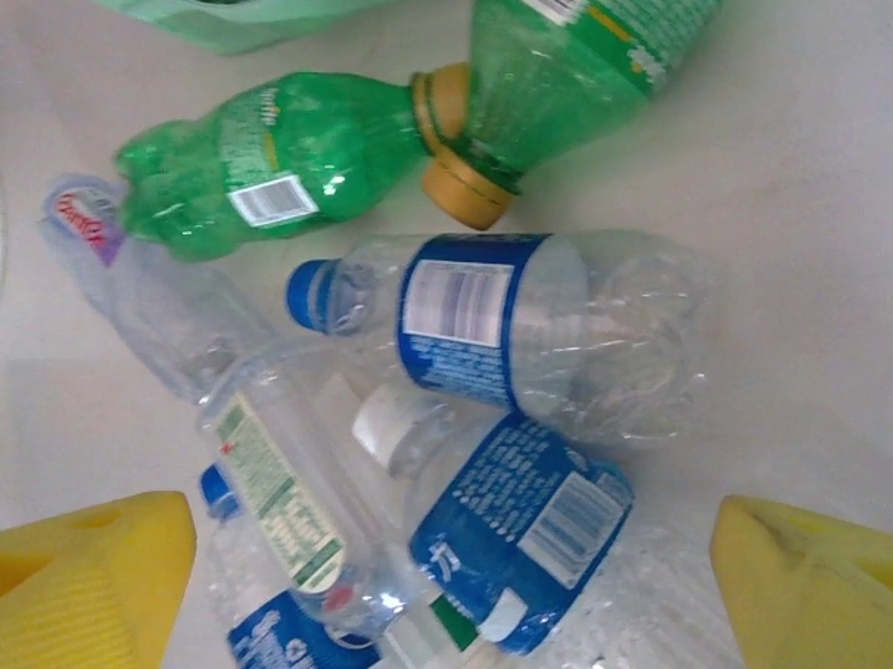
Q1. If objects are stored in an array ordered by image column, with index 0 at the left, which gets the last index: the green bottle at pixel <302, 152> or the yellow cap at pixel <475, 201>?
A1. the yellow cap

Q2. Splitting the photo down the middle, which half would be safe to throw away if the green bottle at pixel <302, 152> is needed, left or right?
A2. right

